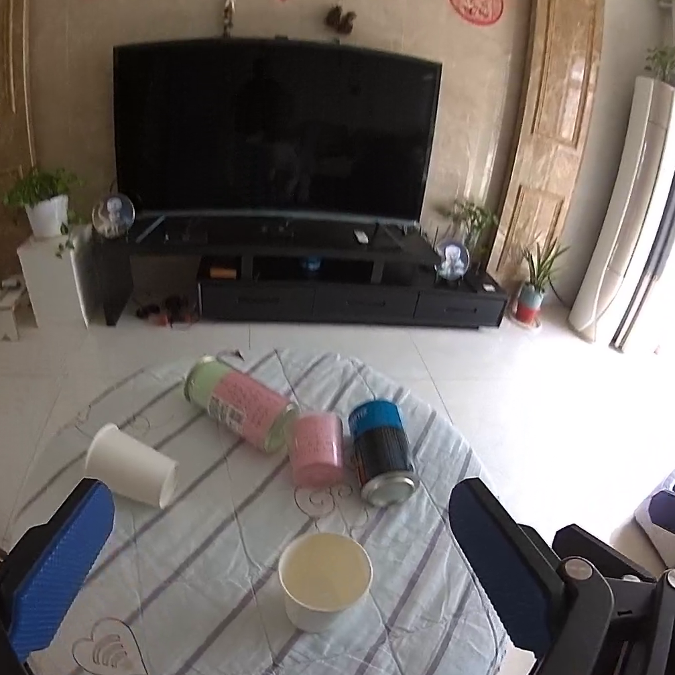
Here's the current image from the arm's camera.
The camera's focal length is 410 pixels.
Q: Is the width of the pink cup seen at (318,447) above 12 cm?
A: No.
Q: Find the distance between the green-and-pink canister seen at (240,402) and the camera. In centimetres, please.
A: 47 cm.
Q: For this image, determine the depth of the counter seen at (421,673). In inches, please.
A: 11 in.
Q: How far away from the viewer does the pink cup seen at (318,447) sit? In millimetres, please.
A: 428 mm.
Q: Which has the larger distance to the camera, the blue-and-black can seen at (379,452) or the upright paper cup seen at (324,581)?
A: The blue-and-black can.
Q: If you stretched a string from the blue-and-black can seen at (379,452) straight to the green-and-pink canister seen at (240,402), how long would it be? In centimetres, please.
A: 16 cm.
